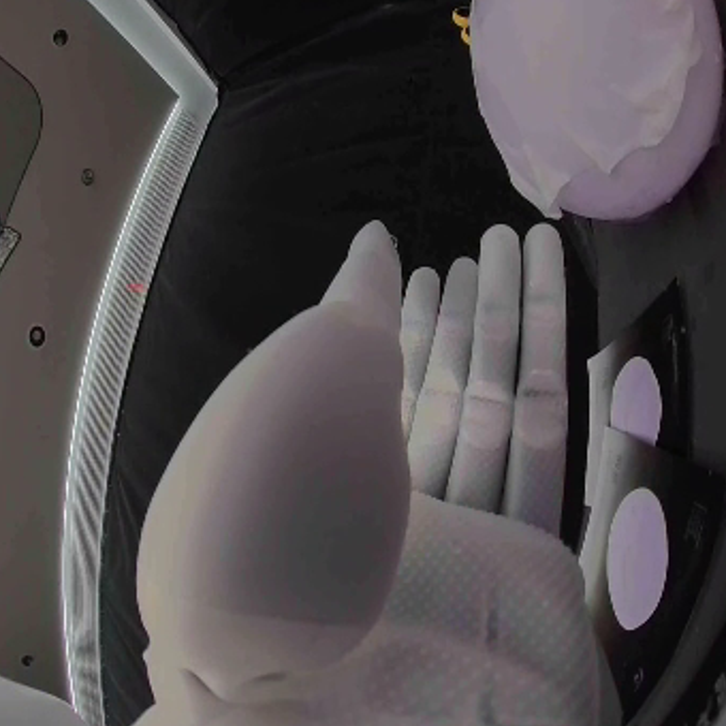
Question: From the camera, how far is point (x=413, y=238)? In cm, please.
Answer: 68.3 centimeters.

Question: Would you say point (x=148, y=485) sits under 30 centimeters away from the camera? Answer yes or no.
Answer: No.

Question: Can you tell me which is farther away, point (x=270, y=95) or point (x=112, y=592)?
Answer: Point (x=270, y=95).

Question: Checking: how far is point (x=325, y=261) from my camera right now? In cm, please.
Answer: 75.6 centimeters.

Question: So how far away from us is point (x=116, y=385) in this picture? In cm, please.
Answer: 93.7 centimeters.

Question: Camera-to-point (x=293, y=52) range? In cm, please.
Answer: 101.9 centimeters.

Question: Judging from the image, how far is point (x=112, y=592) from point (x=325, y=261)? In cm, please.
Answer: 124.3 centimeters.

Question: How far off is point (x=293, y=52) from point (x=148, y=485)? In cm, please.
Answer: 159.1 centimeters.

